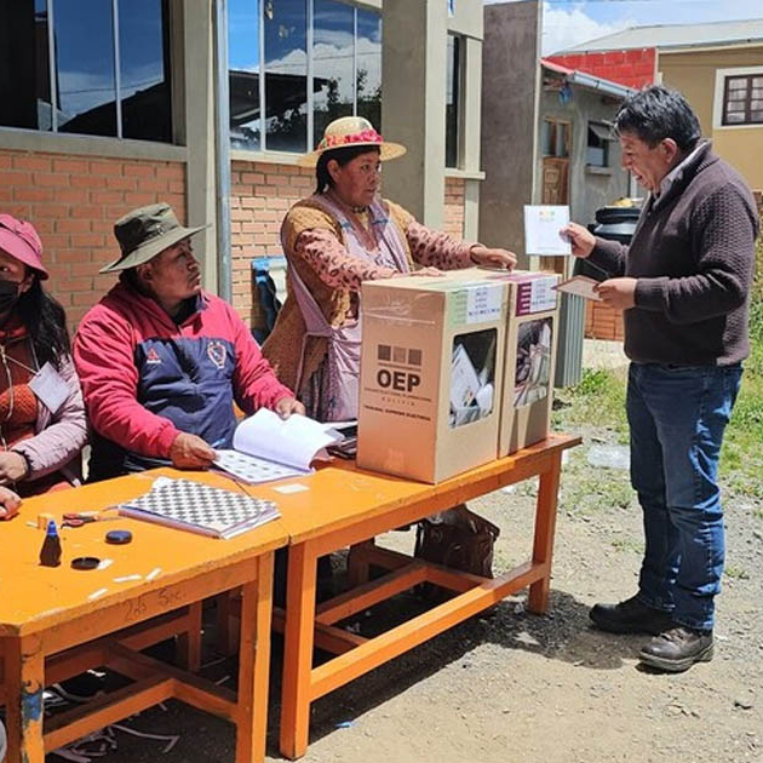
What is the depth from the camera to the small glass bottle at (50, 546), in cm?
233.8
